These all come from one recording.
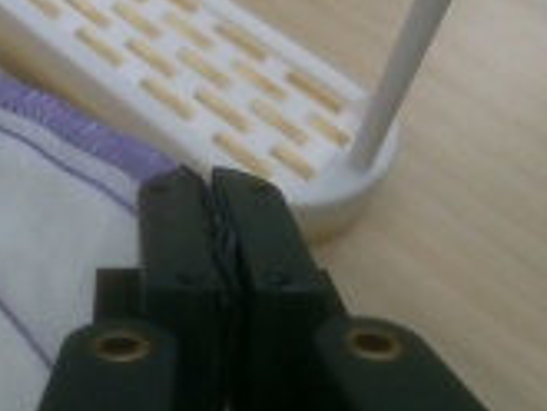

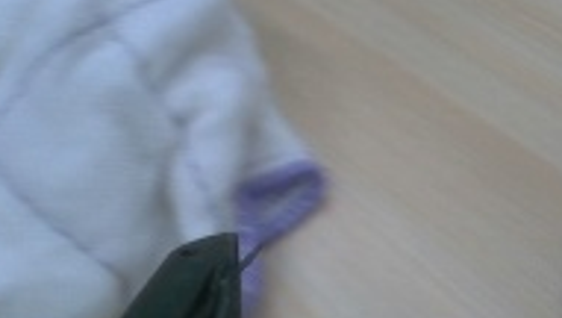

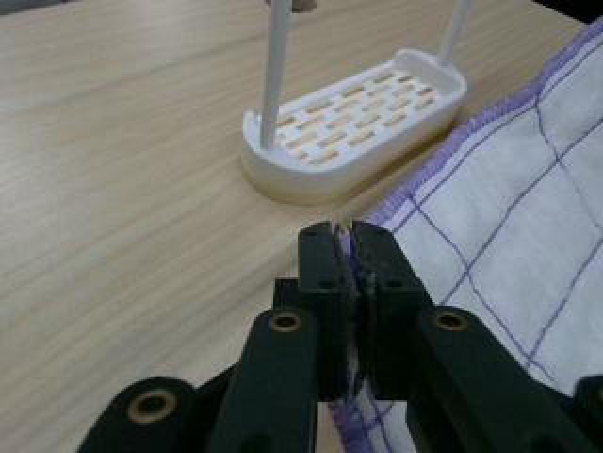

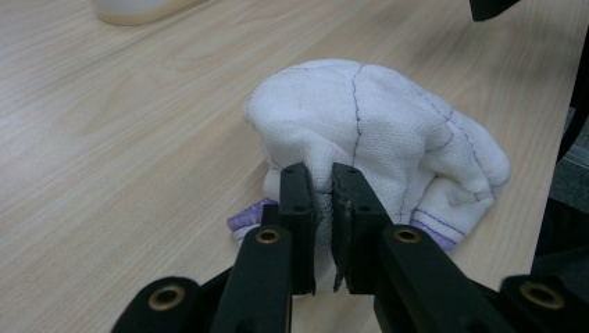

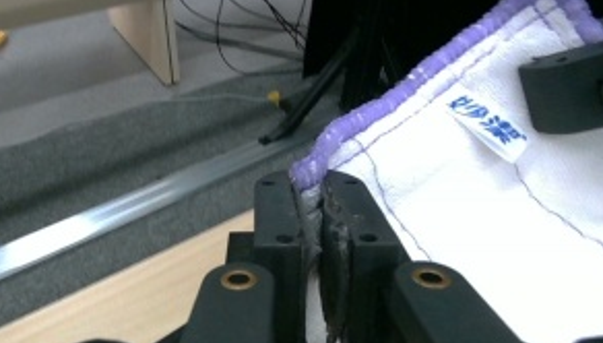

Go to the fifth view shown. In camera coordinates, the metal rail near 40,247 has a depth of 103 centimeters.
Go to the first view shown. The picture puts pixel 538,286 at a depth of 23 centimeters.
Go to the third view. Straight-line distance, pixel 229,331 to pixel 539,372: 13 centimeters.
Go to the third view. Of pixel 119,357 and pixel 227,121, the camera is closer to pixel 119,357.
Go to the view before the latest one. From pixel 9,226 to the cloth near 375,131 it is 17 centimeters.
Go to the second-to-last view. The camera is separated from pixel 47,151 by 17 centimeters.
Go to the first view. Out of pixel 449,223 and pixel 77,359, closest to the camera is pixel 77,359.
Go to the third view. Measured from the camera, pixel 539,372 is 16 centimeters away.
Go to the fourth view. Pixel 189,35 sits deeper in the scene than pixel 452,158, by 11 centimeters.
